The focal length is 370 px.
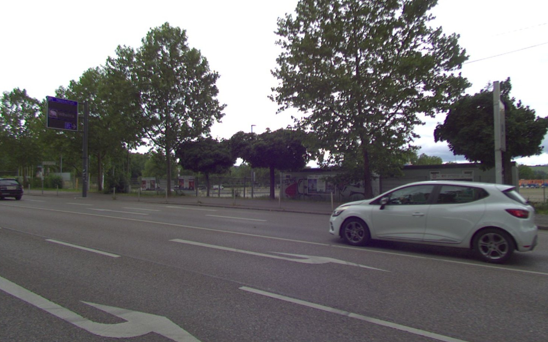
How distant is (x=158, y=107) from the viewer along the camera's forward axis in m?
29.2

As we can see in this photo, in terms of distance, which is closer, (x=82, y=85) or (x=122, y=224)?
(x=122, y=224)

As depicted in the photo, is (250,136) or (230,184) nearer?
(250,136)

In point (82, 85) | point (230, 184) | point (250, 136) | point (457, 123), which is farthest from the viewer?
point (82, 85)

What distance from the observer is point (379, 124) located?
1947 centimetres

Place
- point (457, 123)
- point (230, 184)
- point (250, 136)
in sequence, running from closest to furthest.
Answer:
point (457, 123)
point (250, 136)
point (230, 184)

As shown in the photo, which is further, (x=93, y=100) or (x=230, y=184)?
(x=93, y=100)

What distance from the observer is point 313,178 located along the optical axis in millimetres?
23610

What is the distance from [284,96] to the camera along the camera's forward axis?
18.5 meters

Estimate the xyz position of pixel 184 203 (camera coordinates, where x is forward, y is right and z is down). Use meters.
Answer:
(22.78, -5.51, 1.94)

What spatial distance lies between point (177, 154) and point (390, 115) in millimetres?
16189

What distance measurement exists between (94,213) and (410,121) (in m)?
14.8

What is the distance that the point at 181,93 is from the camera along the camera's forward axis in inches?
1119

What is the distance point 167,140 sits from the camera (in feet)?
92.9

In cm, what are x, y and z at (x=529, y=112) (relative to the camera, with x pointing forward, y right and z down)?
(1701, 1151, -256)

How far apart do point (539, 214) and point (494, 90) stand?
1018cm

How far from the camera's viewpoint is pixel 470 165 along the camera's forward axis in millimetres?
20876

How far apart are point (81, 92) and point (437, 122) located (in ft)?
96.5

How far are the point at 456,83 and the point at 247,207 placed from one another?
40.0 feet

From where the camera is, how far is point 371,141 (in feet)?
59.5

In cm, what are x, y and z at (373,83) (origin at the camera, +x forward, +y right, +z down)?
(1713, 458, -390)

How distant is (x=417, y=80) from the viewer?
19.2 m

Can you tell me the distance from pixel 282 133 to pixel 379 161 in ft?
21.3
